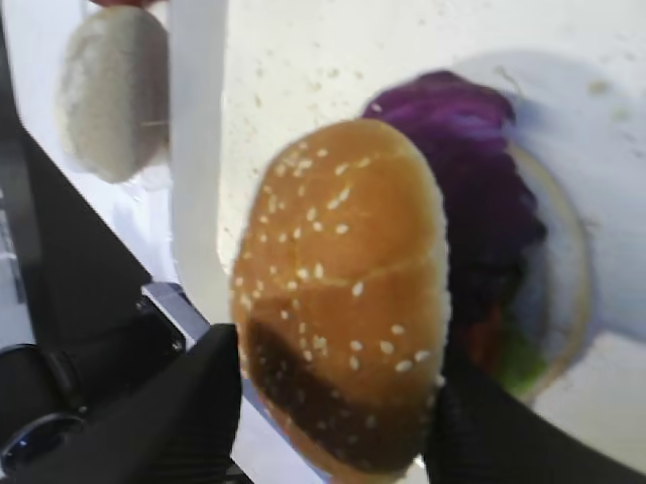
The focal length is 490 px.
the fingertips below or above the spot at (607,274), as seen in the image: below
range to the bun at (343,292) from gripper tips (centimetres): 4
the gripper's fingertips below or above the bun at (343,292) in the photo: below
